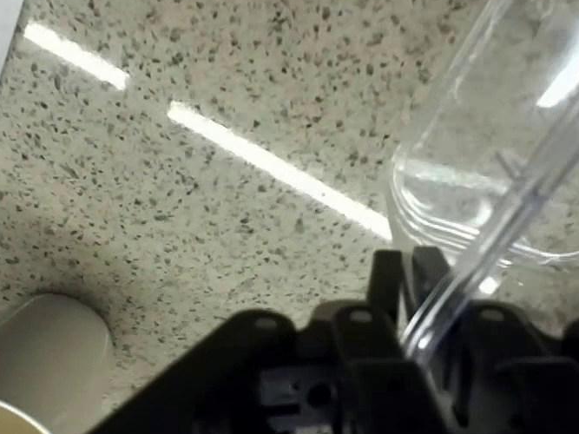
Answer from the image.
### How far away from the viewer does the counter at (220,205) sit? No need to be exact.
33 cm.

### Estimate the distance from the camera to the spot at (347,101). No need to be exact.
30 cm.

### Does the spot at (47,165) fall at a range of less than 44 cm from the camera?
Yes.

### i need the depth for the spot at (42,140)
No need to be exact.
33 cm.

### distance camera the spot at (51,128)
No need to be exact.
32 cm.

### depth from camera for the spot at (52,58)
No need to be exact.
30 cm.

### Depth reading at the spot at (572,218)? No need to be exact.
31 cm.

### What depth does the camera see the spot at (170,91) at? No need to be exact.
30 cm.

